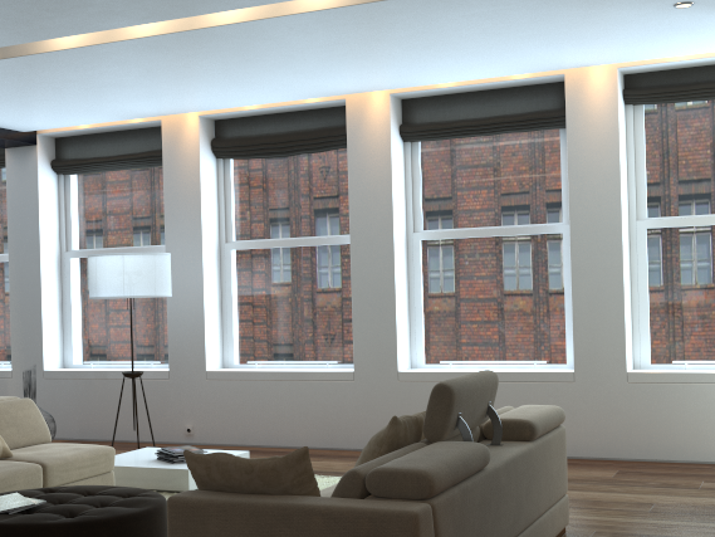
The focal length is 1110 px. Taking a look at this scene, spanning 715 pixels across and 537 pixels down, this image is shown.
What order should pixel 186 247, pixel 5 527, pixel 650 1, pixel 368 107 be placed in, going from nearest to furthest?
pixel 5 527, pixel 650 1, pixel 368 107, pixel 186 247

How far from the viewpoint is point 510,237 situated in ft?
30.8

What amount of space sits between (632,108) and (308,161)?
2832 mm

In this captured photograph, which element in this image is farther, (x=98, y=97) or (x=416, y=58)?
(x=98, y=97)

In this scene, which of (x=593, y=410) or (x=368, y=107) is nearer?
(x=593, y=410)

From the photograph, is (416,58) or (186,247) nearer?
(416,58)

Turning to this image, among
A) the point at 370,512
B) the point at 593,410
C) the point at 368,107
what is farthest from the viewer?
the point at 368,107

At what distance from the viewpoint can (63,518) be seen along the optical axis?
497 cm

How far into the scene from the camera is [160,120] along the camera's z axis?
33.6ft

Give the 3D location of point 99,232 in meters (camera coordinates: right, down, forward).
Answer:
(-2.56, -0.36, 10.93)

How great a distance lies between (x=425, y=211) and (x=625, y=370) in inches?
85.4

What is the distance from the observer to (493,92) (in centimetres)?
939

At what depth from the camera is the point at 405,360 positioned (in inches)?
376

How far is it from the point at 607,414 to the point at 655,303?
96 cm

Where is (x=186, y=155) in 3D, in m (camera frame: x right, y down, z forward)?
(-1.57, -1.04, 10.14)

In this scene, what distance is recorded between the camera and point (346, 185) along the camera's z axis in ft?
32.7

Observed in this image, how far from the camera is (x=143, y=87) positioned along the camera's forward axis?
28.3 ft

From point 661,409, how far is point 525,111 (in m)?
2.61

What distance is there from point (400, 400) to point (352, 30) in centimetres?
347

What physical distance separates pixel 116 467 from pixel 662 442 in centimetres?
408

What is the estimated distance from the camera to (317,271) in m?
10.0

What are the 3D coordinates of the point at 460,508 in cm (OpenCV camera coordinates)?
(39, 92, 428)

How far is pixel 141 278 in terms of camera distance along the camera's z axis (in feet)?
29.5
